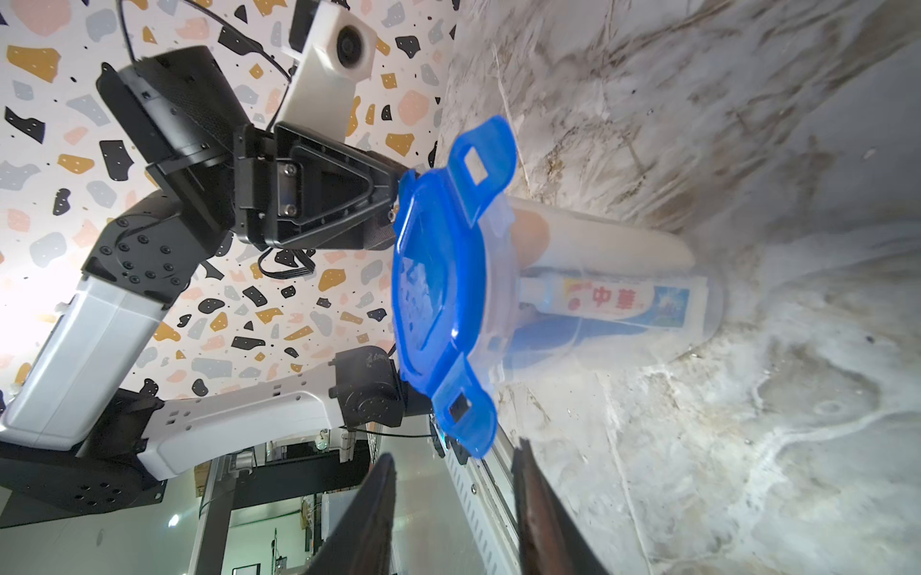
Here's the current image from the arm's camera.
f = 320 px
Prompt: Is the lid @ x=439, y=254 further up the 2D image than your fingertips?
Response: yes

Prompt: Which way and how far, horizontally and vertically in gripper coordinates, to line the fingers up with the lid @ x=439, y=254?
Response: 0.6 centimetres to the left, 4.8 centimetres up

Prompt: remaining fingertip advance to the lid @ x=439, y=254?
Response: 3.8 centimetres

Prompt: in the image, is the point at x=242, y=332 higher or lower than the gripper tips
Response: higher

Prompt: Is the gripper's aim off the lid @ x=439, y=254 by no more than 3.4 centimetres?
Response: no

